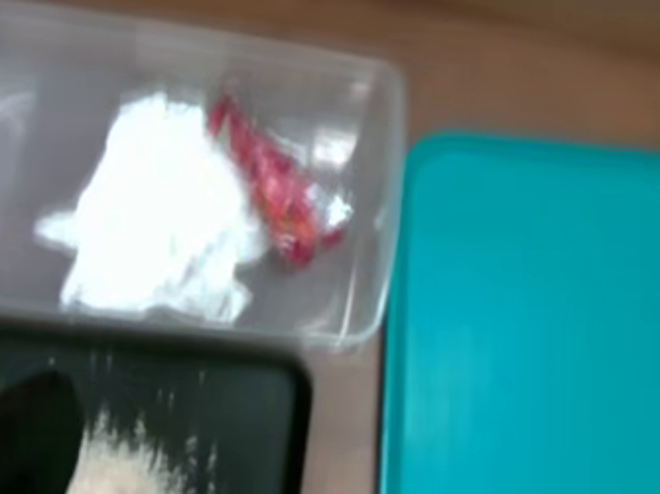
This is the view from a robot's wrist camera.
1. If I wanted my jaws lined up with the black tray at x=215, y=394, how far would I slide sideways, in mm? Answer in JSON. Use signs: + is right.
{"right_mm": -121}
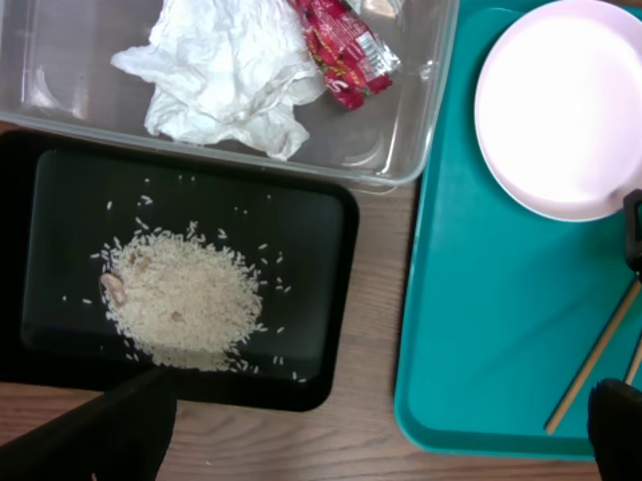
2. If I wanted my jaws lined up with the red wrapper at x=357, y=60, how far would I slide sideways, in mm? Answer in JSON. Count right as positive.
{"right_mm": -21}
